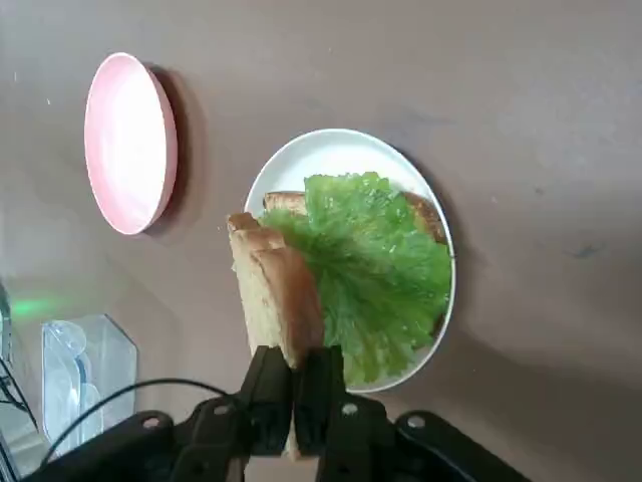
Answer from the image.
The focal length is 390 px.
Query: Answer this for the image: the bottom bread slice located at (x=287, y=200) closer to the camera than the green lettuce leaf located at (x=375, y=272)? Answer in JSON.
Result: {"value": false}
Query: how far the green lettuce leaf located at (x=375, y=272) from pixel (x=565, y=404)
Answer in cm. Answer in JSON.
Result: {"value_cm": 12.3}
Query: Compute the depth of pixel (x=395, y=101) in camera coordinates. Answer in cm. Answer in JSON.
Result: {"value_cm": 24.9}
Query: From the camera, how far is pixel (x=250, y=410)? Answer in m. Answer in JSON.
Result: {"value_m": 0.107}
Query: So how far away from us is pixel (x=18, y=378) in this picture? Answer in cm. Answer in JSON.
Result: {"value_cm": 99.9}
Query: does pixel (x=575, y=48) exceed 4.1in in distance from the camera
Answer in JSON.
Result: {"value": true}
